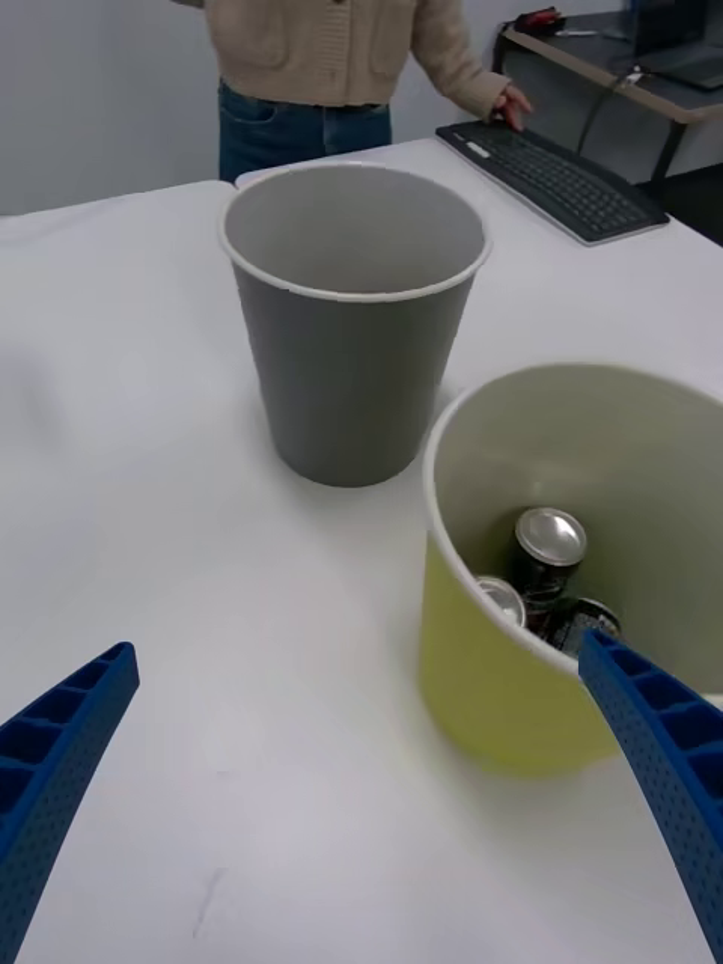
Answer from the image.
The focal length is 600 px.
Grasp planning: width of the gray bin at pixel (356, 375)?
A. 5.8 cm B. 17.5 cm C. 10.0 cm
B

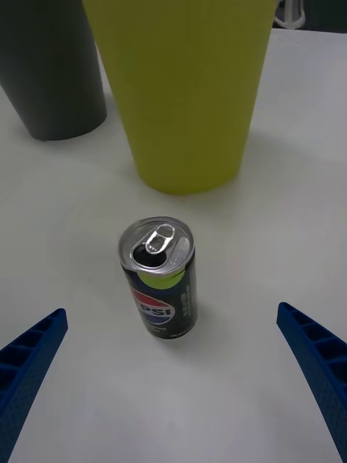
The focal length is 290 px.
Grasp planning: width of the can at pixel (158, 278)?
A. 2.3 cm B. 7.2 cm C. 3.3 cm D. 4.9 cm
D

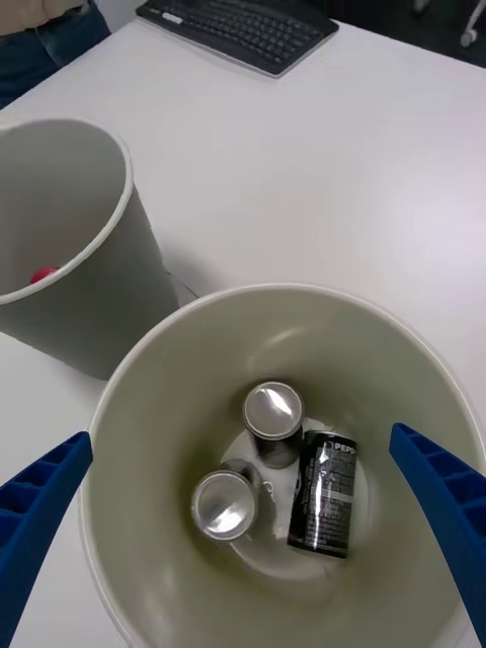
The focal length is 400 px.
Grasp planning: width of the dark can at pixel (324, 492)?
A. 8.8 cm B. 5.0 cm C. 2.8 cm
B

